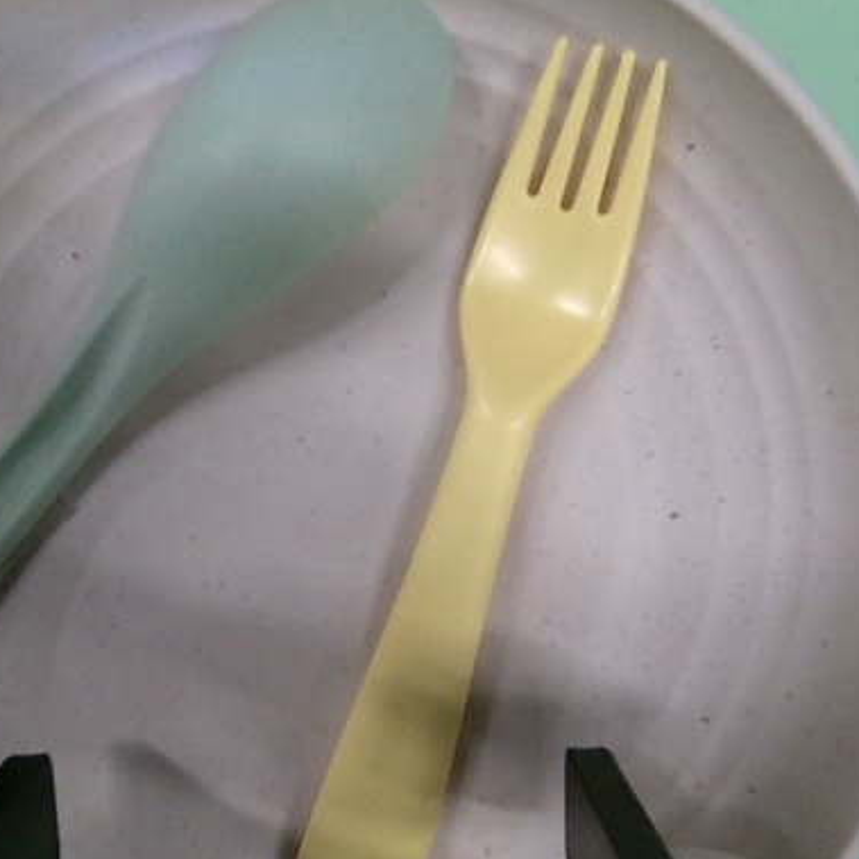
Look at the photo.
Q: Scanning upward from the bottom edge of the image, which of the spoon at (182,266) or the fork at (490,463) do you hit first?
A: the fork
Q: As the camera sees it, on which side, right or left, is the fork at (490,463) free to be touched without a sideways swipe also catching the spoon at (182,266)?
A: right
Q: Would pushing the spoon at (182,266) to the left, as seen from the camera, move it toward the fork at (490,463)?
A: no
